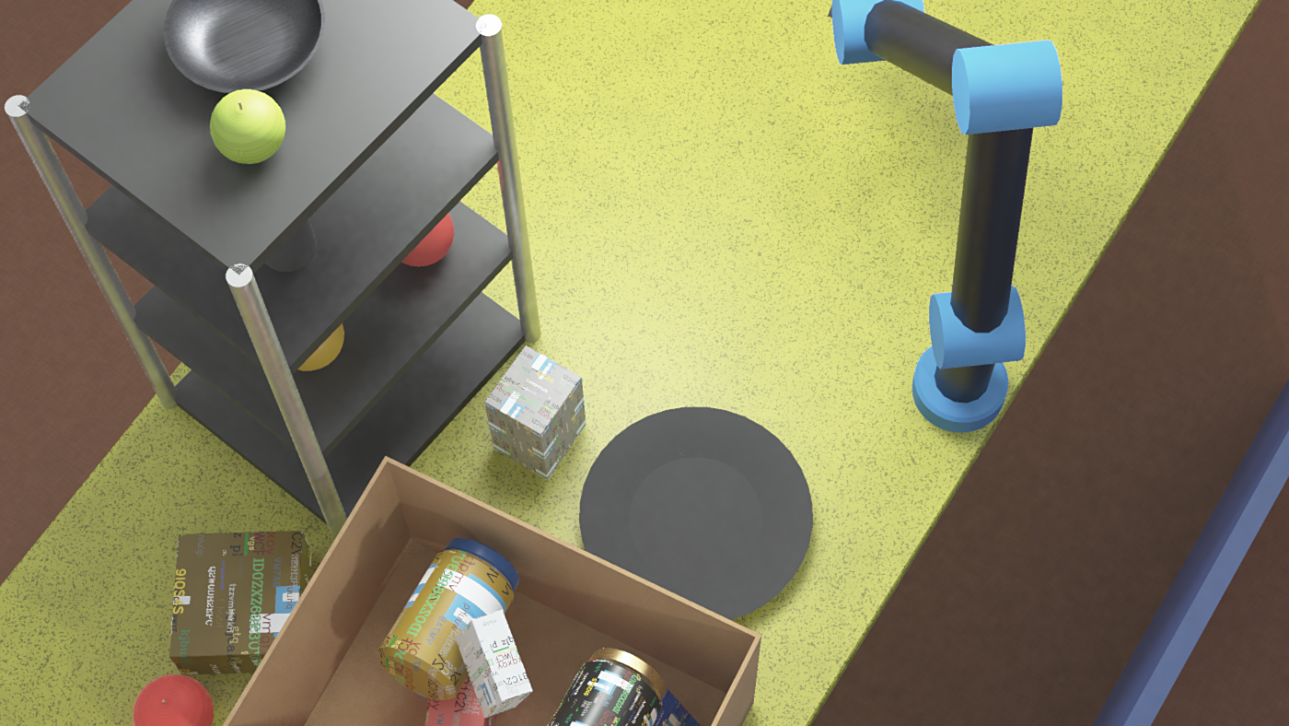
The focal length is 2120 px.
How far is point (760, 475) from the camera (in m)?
2.248
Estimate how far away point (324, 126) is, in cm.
175.4
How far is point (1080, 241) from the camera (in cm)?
237.3
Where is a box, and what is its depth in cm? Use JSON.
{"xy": [493, 663], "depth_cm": 192.7}
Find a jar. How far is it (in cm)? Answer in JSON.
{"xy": [444, 614], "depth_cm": 200.7}
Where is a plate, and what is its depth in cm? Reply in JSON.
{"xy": [700, 508], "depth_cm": 223.8}
